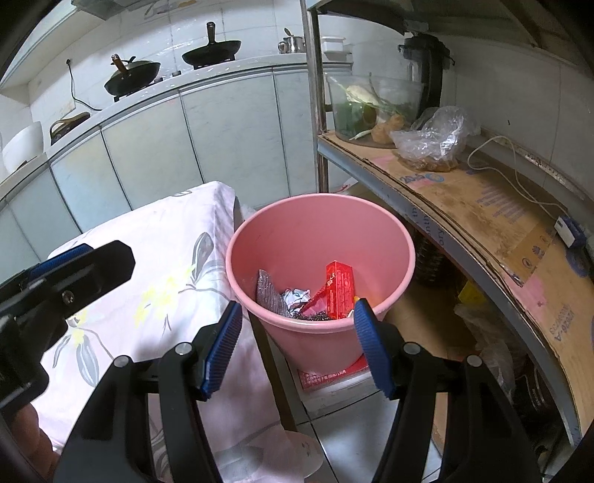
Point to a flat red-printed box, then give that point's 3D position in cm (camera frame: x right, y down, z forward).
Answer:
(327, 375), at (5.1, 23.3, 35.6)

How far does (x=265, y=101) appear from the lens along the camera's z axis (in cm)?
83.8

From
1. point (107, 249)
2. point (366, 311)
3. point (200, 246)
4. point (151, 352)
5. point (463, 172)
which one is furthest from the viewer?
point (463, 172)

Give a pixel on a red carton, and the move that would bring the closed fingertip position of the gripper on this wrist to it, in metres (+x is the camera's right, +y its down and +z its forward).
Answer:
(340,290), offset (0.069, 0.040, 0.240)

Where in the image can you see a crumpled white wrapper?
(295, 297)

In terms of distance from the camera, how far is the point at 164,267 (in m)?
0.28

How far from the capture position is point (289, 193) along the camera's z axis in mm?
1177

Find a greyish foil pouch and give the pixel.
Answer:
(271, 294)

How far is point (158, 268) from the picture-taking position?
274mm

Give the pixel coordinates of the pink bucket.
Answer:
(390, 238)

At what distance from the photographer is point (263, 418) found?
0.440ft

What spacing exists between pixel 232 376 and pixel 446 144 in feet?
1.33

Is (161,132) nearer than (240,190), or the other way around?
(161,132)

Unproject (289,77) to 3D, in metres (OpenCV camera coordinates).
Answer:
(-0.037, -0.723, 0.794)

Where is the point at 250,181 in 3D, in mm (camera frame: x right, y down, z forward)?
(-233, -304, 1059)

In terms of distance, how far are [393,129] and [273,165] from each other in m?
0.74

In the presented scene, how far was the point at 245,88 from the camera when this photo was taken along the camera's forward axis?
775mm

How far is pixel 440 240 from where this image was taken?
268 millimetres

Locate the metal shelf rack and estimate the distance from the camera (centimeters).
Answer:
(375, 178), 36.1 centimeters

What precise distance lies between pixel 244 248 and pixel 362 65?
3.286 ft

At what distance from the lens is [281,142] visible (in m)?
0.98

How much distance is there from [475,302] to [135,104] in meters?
1.33

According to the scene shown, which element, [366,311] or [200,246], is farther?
[200,246]
